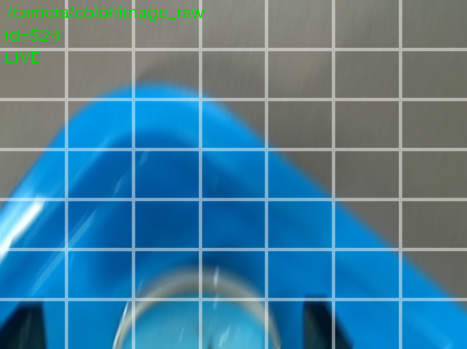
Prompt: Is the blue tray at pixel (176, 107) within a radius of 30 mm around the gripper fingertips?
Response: No

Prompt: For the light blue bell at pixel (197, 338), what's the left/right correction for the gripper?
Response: Roughly 9 mm right.

